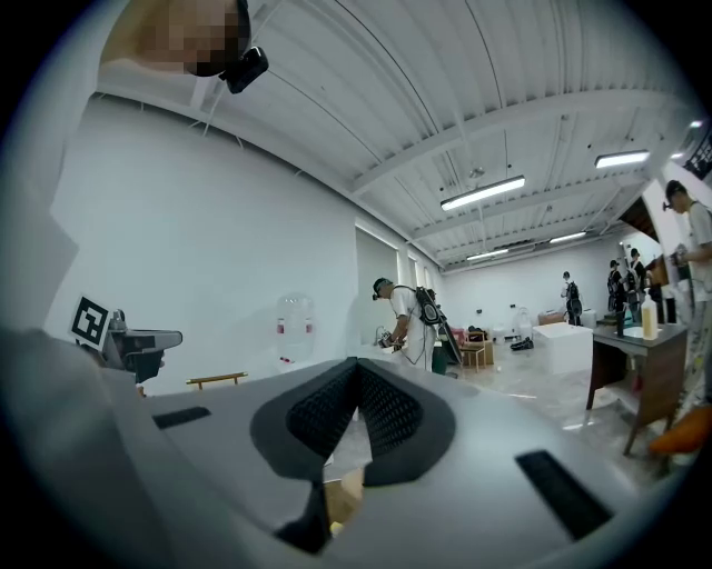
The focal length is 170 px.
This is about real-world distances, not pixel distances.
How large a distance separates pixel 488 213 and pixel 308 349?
11.450 feet

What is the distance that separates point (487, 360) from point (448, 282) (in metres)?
2.793

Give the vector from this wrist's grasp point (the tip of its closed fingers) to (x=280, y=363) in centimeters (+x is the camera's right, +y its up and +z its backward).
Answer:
(-51.8, -53.8, -90.1)

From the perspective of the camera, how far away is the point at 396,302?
5.360 ft

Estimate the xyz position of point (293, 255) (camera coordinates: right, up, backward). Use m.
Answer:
(-0.606, 0.209, -1.496)

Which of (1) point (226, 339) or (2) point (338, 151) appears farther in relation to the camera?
(2) point (338, 151)

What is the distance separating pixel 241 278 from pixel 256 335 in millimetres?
440

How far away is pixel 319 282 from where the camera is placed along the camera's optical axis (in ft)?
5.480

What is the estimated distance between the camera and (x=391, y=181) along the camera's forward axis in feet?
7.008

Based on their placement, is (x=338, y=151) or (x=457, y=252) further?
(x=457, y=252)

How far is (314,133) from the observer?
1385 mm

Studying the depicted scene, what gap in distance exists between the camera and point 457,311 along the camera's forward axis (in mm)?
4672

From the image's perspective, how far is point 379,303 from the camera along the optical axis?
8.716ft

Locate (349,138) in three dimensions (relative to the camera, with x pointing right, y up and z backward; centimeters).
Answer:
(-8.7, 147.6, -147.4)

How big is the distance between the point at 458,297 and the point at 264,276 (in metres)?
5.218

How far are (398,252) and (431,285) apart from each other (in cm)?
157.8

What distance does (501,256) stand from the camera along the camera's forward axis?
12.801ft

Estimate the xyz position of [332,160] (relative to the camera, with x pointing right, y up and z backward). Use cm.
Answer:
(-31.1, 140.0, -175.7)

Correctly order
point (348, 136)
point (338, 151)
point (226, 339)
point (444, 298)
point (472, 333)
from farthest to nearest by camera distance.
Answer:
1. point (444, 298)
2. point (472, 333)
3. point (338, 151)
4. point (348, 136)
5. point (226, 339)

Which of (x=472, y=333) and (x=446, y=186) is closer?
(x=446, y=186)

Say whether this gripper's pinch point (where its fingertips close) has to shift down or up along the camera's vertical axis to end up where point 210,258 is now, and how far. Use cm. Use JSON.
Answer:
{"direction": "up", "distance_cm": 18.8}

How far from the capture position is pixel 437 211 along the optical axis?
2.811 meters

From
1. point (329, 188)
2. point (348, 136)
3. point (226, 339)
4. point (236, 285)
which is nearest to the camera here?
point (226, 339)

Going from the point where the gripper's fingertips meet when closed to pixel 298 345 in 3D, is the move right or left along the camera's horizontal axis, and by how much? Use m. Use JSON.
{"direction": "left", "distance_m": 0.388}

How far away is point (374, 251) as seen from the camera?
2.889 meters

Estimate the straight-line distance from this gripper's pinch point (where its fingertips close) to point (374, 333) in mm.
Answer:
2385

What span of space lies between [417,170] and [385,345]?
2187mm
